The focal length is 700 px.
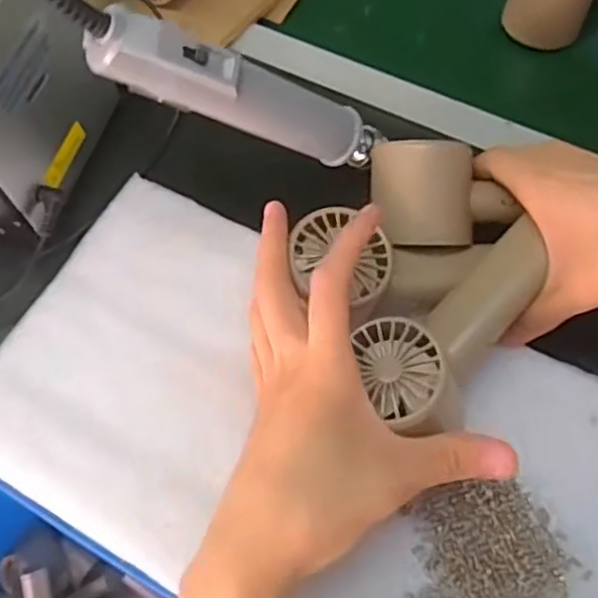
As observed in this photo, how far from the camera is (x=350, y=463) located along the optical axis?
0.295m

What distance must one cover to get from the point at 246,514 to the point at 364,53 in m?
0.346

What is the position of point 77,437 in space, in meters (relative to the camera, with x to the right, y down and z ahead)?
(-0.117, 0.071, 0.384)

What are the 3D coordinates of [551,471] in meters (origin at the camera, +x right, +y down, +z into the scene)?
(0.125, 0.084, 0.357)

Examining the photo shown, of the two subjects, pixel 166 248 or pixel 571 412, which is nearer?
pixel 571 412

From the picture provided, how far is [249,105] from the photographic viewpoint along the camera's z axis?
35.9cm

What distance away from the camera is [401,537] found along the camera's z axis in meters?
0.351

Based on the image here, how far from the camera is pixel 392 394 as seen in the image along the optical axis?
1.055 ft

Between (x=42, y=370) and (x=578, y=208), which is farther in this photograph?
(x=42, y=370)

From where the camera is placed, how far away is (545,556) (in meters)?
0.340

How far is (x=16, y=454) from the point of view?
381mm

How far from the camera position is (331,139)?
38.8 centimetres

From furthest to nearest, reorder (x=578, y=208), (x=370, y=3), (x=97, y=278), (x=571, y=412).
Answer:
(x=370, y=3), (x=97, y=278), (x=571, y=412), (x=578, y=208)

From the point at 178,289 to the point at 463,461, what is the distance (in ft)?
0.636

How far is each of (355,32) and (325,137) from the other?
166mm

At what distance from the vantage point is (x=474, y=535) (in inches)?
13.62

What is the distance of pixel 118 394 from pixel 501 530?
0.209m

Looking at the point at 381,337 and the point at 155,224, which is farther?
the point at 155,224

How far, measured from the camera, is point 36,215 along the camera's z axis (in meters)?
0.415

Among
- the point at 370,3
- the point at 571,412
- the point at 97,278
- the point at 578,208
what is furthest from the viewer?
the point at 370,3

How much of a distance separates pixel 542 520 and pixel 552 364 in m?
0.080

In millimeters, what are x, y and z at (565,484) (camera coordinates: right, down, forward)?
(130, 89, 353)

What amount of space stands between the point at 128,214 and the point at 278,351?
16.5cm
